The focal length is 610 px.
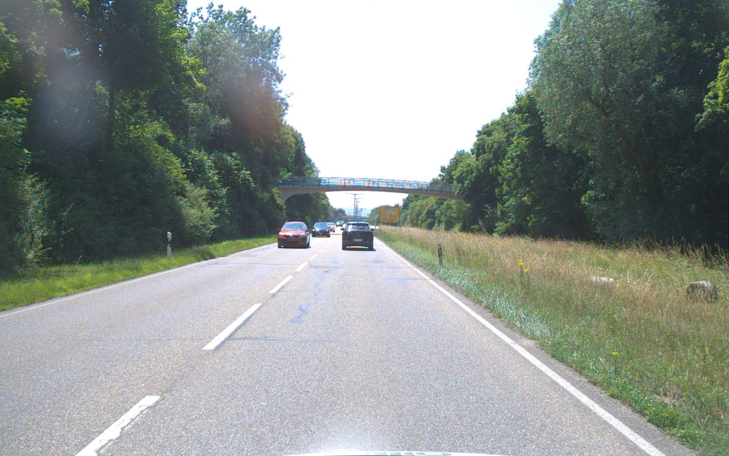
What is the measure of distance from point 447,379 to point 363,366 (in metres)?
0.93

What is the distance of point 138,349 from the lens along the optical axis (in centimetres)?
715

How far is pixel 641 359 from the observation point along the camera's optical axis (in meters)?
6.87

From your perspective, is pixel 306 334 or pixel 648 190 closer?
pixel 306 334

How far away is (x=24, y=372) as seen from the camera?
6.09m

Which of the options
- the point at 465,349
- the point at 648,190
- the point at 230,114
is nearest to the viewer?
the point at 465,349

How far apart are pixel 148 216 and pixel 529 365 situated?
23610mm

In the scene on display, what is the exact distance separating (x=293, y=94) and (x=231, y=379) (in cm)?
5757

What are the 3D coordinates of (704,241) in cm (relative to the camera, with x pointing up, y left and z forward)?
(-90, -1887, 3465)

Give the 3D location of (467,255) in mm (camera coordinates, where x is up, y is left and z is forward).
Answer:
(-1119, -3630, 22882)

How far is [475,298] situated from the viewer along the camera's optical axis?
12.3 metres

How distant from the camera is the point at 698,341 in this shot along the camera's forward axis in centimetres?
716

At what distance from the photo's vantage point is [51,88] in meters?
27.1

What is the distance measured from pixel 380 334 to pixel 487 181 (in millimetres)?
65854

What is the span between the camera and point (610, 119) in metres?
29.7

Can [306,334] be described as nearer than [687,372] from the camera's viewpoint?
No

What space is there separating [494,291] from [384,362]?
667 cm

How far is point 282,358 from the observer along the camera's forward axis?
22.4 ft

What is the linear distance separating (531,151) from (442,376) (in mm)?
41487

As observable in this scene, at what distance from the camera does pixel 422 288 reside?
1424 cm

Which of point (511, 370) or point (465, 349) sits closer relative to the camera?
point (511, 370)

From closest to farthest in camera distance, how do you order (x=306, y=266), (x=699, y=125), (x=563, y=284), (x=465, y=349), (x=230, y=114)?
(x=465, y=349) < (x=563, y=284) < (x=306, y=266) < (x=699, y=125) < (x=230, y=114)

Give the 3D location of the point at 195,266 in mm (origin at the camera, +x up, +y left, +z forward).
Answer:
(-1336, 5849, 20480)
